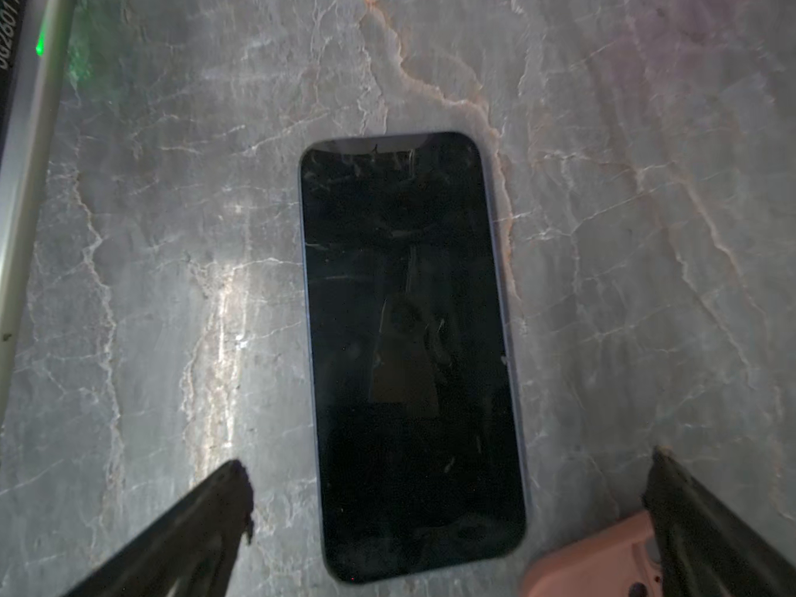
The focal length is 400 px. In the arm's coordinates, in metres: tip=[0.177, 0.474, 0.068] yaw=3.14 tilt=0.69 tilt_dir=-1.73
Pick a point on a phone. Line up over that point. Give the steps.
Phone: at (420, 480)
Spot straight below the gripper: (421, 437)
Offset right in the image ≈ 0.000 m
Offset up in the image ≈ -0.014 m
Image right, in the arm's axes = (cos(yaw), sin(yaw)) = (cos(3.14), sin(3.14)) = (-1.000, 0.002)
Image up, in the arm's axes = (-sin(yaw), cos(yaw)) = (-0.002, -1.000)
Move = offset right × image right + offset up × image up = 0.000 × (-1.000, 0.002) + (-0.014) × (-0.002, -1.000) = (0.000, 0.014) m
Target = tip + move = (0.177, 0.474) + (0.000, 0.014) = (0.177, 0.488) m
Length of the move = √(0.000² + 0.014²) = 0.014 m
Lined up before the move (within 0.02 m)? 0.014 < 0.02, so yes
